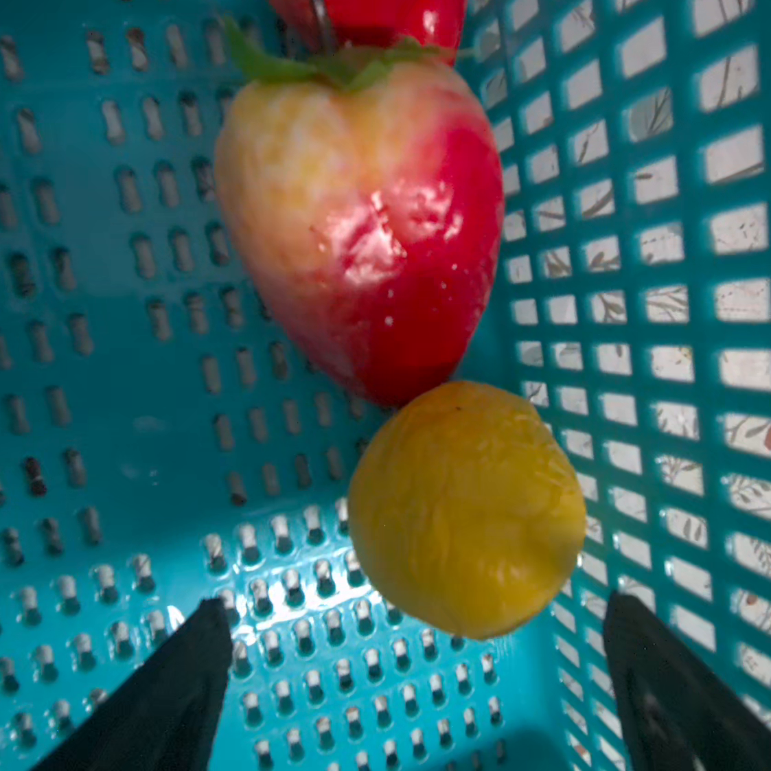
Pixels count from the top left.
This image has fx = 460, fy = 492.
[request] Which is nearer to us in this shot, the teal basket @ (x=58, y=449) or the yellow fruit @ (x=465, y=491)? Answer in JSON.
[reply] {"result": "yellow fruit"}
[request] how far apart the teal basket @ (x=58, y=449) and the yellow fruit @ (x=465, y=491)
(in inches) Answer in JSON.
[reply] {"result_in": 4.0}
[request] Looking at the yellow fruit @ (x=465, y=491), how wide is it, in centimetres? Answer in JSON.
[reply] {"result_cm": 5.0}
